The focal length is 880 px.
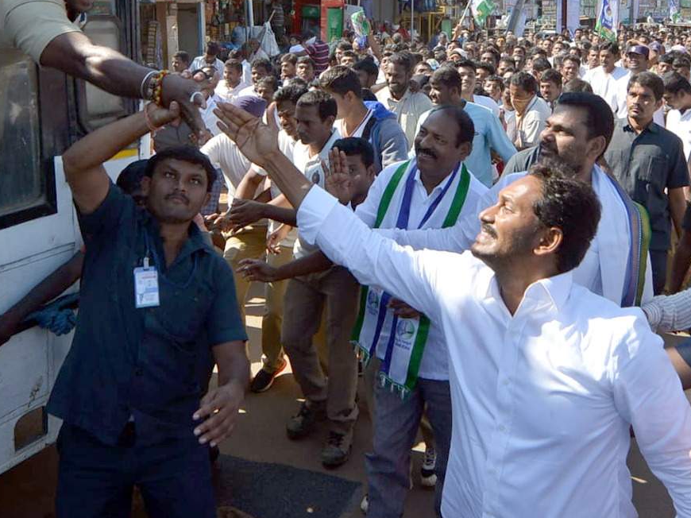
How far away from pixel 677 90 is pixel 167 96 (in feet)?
20.7

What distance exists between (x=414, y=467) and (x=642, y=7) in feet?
210

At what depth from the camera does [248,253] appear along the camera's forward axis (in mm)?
5501

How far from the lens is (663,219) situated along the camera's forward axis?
528 cm

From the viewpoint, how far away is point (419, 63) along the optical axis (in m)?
12.6

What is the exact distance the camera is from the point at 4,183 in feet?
11.1

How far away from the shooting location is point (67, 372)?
2729 millimetres

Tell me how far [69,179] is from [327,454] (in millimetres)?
2425

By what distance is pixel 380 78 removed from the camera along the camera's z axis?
12.9 m

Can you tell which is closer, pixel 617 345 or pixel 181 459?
pixel 617 345

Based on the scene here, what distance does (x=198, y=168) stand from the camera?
2.81 meters

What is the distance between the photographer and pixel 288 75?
10.6 metres

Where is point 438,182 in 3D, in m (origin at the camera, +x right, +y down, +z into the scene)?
(0.38, -0.31, 3.55)

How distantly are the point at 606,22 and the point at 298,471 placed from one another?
65.0 ft

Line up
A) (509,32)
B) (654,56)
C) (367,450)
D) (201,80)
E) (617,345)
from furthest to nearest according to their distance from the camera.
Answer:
(509,32), (654,56), (367,450), (201,80), (617,345)

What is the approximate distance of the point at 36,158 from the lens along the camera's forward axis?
3523 mm

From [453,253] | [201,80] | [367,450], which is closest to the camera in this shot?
[201,80]

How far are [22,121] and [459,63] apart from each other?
6.50 m

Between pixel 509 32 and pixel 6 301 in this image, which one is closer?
pixel 6 301

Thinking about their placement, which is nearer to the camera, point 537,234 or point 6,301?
point 537,234

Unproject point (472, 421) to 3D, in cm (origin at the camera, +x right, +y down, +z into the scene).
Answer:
(34, 43, 236)

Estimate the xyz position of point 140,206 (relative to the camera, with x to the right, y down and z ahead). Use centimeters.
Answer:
(-67, -17, 286)

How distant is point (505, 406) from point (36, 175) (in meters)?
2.22
